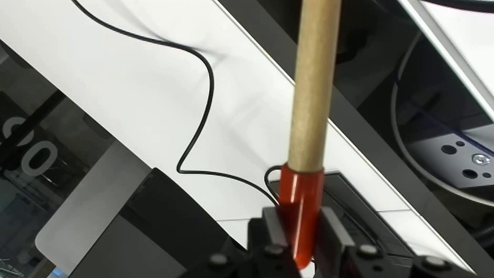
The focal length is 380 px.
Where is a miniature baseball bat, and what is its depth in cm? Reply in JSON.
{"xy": [313, 89], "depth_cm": 14.9}
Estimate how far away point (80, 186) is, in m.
1.350
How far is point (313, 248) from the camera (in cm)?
16.6
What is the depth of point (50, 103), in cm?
222.2
